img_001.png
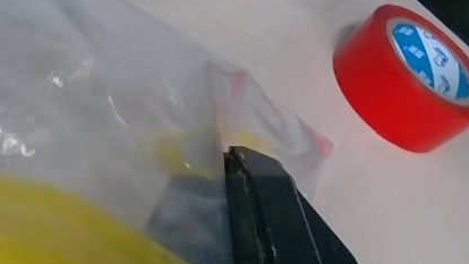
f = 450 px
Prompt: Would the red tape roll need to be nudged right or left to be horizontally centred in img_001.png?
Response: left

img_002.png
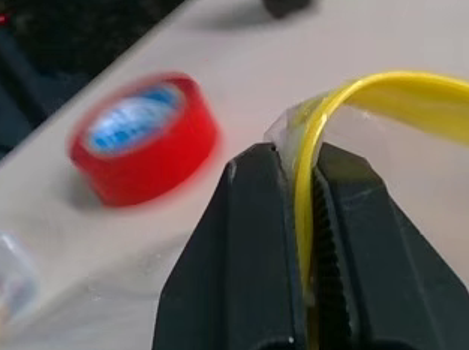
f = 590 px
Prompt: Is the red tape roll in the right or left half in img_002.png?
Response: left

